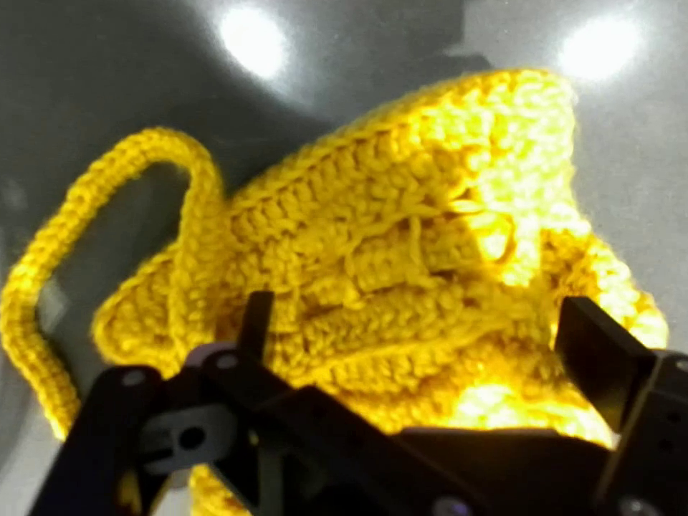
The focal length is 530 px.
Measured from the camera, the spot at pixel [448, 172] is 16 cm away.
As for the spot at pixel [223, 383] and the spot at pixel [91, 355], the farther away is the spot at pixel [91, 355].
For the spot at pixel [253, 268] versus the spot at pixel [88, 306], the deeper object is the spot at pixel [88, 306].
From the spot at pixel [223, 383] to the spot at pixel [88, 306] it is 11 cm.
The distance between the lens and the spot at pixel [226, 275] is 17 cm.
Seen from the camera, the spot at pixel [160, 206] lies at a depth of 19 cm.
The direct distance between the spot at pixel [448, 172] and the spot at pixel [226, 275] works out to 8 cm.
